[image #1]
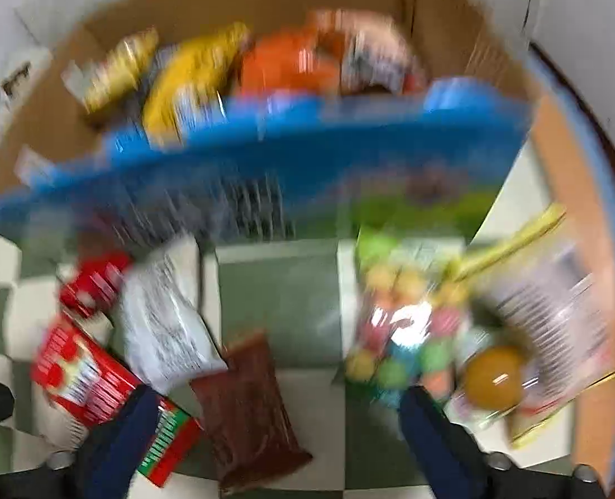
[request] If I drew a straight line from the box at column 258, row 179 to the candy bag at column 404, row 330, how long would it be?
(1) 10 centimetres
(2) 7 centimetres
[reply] (1) 10 centimetres
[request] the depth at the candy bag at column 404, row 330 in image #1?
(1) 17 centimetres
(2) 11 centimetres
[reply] (1) 17 centimetres
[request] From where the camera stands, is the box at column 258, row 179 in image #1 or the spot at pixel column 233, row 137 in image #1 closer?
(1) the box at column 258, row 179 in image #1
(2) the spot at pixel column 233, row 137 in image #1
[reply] (2) the spot at pixel column 233, row 137 in image #1
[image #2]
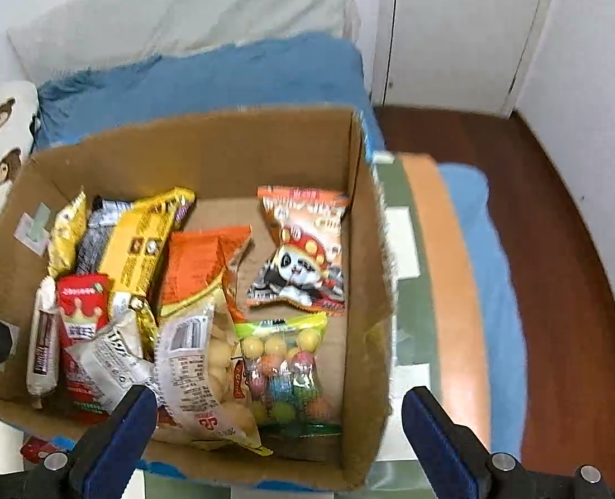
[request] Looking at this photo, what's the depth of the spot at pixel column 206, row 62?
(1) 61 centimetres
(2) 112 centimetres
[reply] (2) 112 centimetres
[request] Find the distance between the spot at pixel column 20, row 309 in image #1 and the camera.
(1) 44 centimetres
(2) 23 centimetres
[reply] (2) 23 centimetres
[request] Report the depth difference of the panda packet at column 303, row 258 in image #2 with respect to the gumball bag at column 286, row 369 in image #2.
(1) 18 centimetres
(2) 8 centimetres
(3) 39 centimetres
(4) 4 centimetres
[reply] (4) 4 centimetres
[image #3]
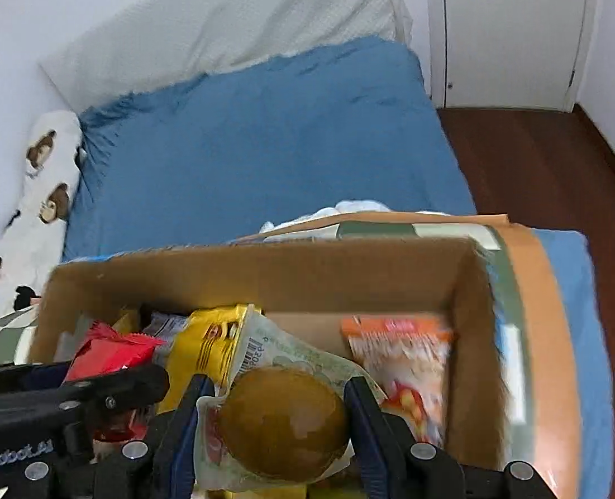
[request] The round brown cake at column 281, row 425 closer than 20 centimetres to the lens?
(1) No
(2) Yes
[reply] (2) Yes
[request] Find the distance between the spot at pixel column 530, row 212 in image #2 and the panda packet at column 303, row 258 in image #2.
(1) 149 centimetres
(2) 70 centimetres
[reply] (1) 149 centimetres
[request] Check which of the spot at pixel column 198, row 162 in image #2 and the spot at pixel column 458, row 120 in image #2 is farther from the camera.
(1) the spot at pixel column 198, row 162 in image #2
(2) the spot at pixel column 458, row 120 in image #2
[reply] (2) the spot at pixel column 458, row 120 in image #2
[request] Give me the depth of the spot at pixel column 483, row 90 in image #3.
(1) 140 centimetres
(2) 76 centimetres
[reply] (1) 140 centimetres
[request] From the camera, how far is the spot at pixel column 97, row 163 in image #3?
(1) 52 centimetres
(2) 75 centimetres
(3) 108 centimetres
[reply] (3) 108 centimetres
